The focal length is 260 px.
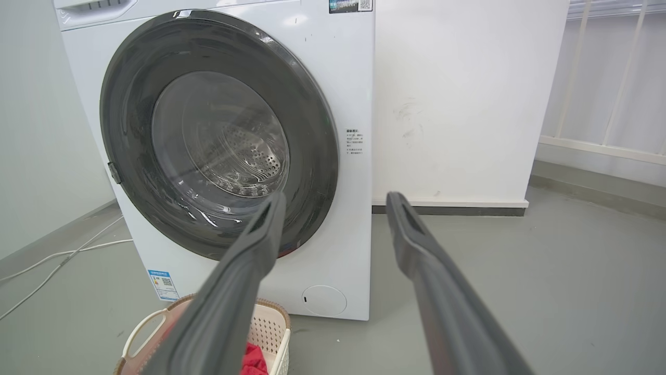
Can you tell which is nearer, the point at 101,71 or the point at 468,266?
the point at 101,71

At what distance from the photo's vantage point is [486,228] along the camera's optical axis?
40.76 inches

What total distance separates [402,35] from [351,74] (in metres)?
0.639

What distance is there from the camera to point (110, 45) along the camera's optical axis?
18.11 inches

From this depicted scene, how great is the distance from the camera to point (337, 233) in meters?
0.553

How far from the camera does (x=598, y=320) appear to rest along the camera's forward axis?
63.4 centimetres

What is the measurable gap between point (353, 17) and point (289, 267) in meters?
0.521

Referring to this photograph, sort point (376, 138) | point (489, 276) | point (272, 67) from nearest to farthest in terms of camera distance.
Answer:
point (272, 67) → point (489, 276) → point (376, 138)

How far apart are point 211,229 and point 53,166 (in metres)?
1.049

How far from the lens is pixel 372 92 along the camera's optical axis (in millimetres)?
426

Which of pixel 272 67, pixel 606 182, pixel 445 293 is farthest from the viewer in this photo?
pixel 606 182

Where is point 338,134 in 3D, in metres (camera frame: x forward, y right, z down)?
(0.463, 0.014, -0.090)

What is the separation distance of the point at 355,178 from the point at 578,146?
150.1 cm

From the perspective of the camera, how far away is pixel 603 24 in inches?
43.99

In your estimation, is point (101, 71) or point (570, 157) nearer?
point (101, 71)

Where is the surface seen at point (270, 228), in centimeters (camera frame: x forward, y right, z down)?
(9.1, -2.1, 1.5)

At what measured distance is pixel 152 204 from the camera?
0.555m

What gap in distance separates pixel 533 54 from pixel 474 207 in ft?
2.002

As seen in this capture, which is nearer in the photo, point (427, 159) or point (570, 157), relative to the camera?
point (427, 159)

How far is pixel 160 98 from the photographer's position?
49.7 centimetres

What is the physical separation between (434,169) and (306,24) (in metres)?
0.852

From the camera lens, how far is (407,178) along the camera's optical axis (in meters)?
1.119

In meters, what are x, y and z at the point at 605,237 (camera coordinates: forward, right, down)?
(0.930, 1.050, 0.205)
